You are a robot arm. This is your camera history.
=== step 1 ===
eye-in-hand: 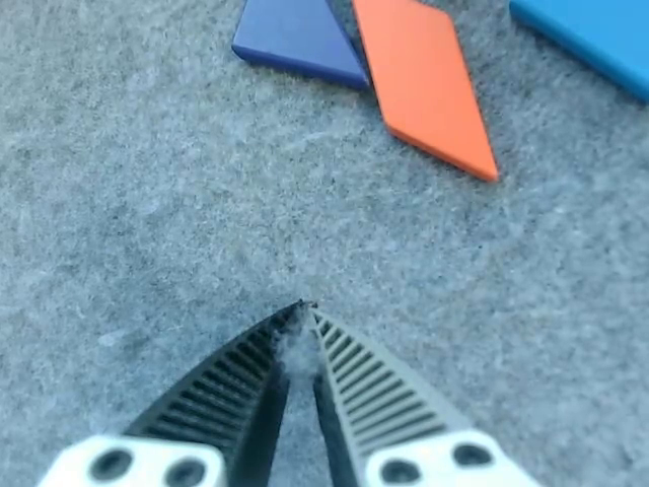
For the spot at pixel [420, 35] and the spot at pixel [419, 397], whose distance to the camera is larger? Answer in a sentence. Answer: The spot at pixel [420, 35] lies farther out.
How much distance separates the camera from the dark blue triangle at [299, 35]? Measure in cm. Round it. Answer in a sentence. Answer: The dark blue triangle at [299, 35] sits about 14 centimetres away.
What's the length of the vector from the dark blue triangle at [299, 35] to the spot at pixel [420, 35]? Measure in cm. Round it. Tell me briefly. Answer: 4 centimetres
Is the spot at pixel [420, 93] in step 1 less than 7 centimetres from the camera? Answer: no
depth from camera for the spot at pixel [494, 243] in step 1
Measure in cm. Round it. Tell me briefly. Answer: 13 centimetres from the camera.
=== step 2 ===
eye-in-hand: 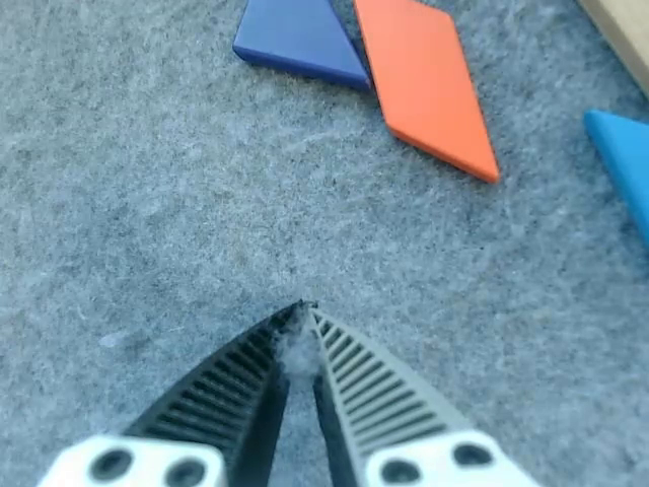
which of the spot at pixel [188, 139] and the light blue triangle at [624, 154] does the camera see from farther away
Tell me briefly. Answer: Farther: the spot at pixel [188, 139]
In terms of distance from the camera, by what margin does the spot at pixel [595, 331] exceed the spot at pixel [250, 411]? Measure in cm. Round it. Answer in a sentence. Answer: The spot at pixel [595, 331] is farther by 3 centimetres.
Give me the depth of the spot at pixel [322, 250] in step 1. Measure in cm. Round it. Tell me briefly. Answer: Estimated at 14 centimetres.
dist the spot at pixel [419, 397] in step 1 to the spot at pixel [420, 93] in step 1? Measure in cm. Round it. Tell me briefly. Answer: Straight line: 8 centimetres.
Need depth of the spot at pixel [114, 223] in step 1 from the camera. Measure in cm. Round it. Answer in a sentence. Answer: I'd say 16 centimetres.
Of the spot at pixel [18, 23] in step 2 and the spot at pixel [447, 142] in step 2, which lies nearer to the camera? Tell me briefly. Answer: Looks like the spot at pixel [447, 142] in step 2.
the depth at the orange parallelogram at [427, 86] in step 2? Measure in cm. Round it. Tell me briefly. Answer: Approximately 13 centimetres.
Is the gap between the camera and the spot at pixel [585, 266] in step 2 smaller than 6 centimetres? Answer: no
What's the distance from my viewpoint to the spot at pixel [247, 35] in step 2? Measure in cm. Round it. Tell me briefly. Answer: 14 centimetres, roughly.
